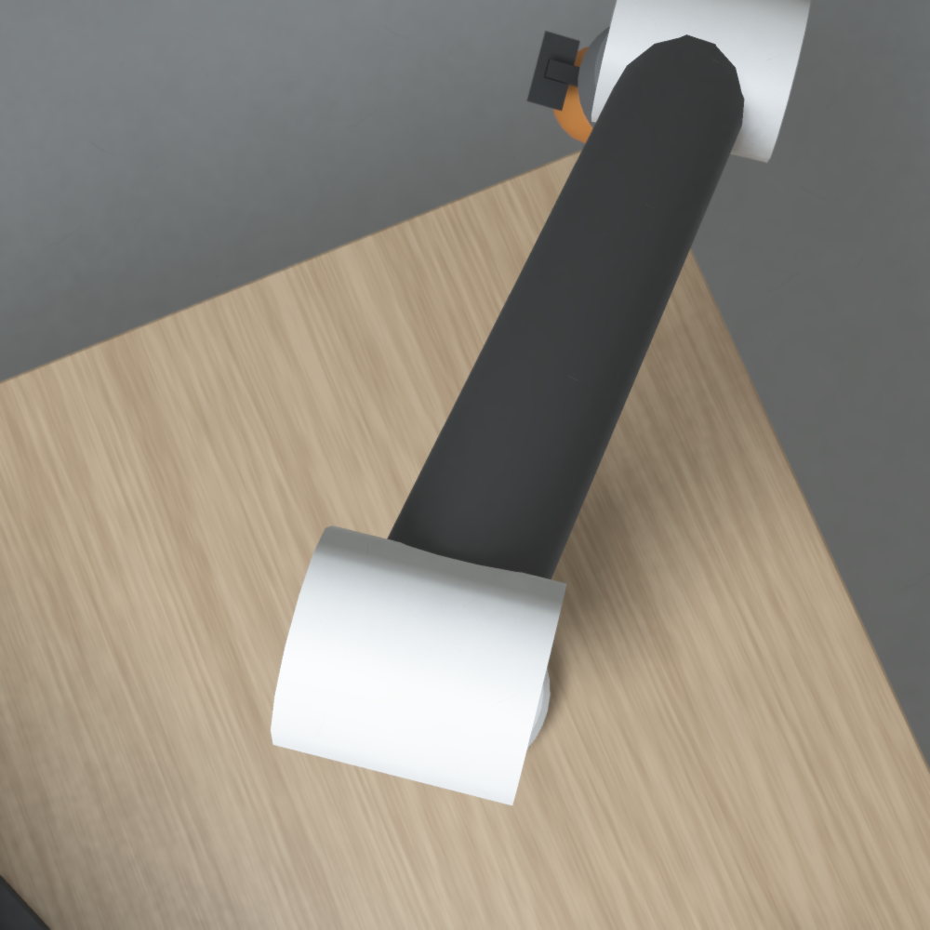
- the point at column 55, row 225 camera depth (meters): 2.20
- deeper object, the point at column 265, row 649 vs the point at column 504, row 376: point at column 265, row 649
- the point at column 325, row 305 z-depth (meters): 1.30
